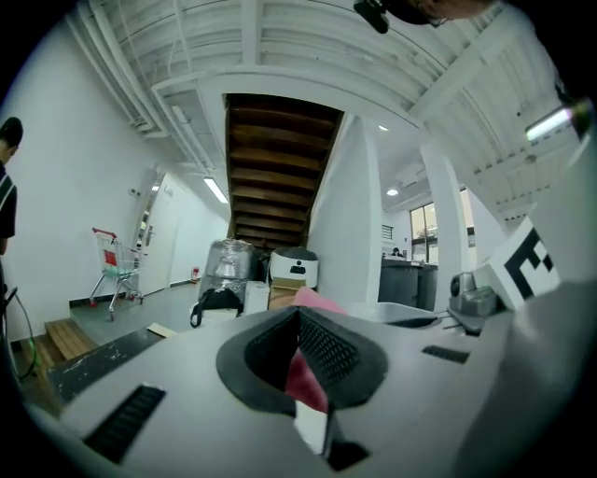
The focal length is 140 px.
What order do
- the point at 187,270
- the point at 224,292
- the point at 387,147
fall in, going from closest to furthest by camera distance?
1. the point at 224,292
2. the point at 187,270
3. the point at 387,147

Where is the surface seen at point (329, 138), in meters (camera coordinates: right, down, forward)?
(0.374, -1.168, 1.438)

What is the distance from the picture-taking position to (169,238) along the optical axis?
2.14 meters

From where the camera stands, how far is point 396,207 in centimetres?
613.4

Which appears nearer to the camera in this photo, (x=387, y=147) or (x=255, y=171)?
(x=255, y=171)

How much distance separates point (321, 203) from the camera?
217.0 centimetres

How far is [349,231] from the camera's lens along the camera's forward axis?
116.9cm

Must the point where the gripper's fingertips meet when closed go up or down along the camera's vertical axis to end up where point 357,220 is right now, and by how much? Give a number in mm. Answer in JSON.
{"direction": "up", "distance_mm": 186}

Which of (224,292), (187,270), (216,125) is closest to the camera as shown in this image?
(224,292)

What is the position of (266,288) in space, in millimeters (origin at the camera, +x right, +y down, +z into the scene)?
(-260, 415, 1105)

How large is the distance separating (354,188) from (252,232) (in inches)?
74.88

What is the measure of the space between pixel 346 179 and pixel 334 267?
899 mm

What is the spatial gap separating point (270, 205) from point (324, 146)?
3.862ft

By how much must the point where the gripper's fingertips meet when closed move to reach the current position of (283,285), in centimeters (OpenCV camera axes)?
(-14.8, 39.6, 117.5)

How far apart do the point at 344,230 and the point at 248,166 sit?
147.5cm

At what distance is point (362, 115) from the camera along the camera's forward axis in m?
1.05

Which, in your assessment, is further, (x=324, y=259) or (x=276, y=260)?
(x=324, y=259)

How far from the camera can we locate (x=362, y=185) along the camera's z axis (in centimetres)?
103.1

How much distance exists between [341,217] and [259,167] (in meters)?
1.25

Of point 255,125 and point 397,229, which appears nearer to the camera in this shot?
point 255,125

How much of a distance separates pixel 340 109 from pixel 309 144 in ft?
1.67

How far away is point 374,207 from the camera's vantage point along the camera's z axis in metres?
0.91

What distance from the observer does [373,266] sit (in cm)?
83.4

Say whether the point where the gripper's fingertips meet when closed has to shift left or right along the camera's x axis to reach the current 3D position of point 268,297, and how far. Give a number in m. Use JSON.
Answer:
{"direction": "left", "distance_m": 0.254}

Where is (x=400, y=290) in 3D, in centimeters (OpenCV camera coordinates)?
(85.7, 44.5, 98.3)

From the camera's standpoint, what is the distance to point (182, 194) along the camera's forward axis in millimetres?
2309

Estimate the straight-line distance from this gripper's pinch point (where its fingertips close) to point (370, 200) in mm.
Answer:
999
